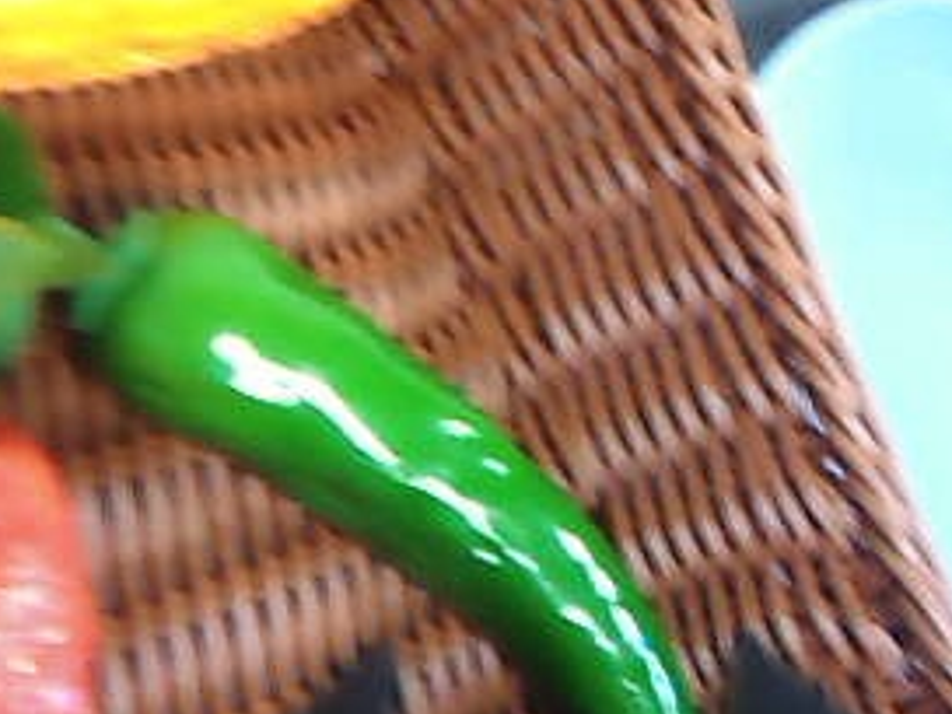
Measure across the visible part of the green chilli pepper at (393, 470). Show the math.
Real size ~ 12.2 cm
Edges: (111, 248), (697, 709)
Size in the image = sqrt((697 - 111)**2 + (709 - 248)**2) = 746 px
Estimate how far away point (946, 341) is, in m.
0.381
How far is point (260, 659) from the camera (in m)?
0.247
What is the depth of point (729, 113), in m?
0.270
